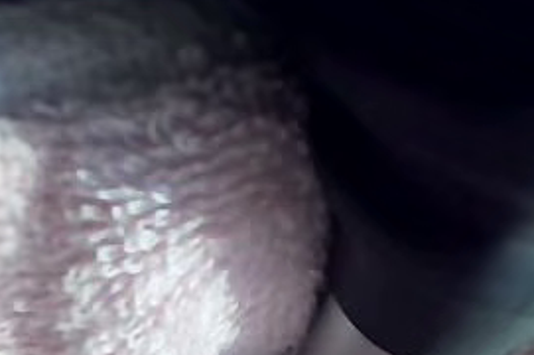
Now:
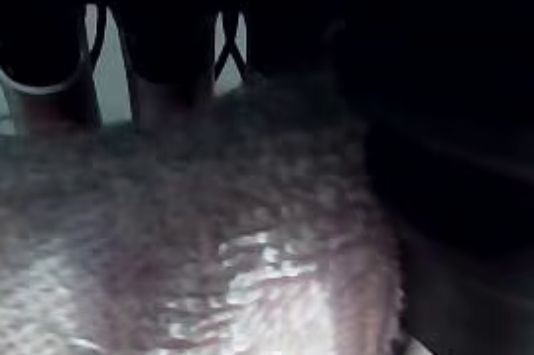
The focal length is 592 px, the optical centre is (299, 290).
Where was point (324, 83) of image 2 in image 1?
moved
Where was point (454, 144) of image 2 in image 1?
on the gripper
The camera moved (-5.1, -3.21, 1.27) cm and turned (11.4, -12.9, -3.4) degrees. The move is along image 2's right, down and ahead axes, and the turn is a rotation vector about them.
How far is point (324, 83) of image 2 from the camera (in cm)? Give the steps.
In image 1: it moved, so can't triangulate
Depth by eye ≈ 9.7 cm
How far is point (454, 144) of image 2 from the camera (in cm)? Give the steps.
In image 1: it moves with the camera, so can't triangulate
Depth by eye ≈ 6.2 cm
